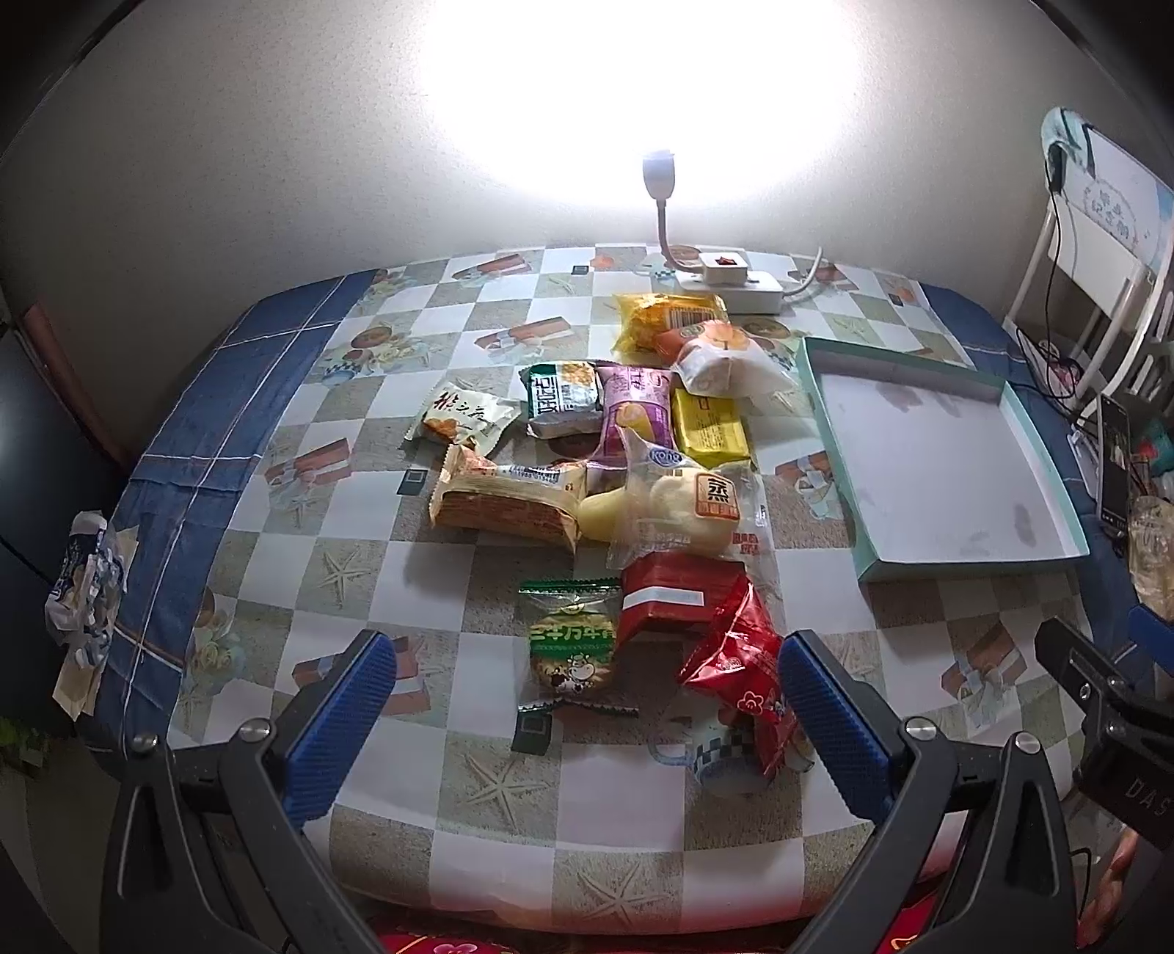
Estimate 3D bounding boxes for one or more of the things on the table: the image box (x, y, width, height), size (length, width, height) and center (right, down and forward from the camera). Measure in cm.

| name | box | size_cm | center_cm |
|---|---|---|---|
| green snack packet | [519, 579, 102, 117] | [6.6, 5.6, 1.9] | [-1.1, 8.9, 23.7] |

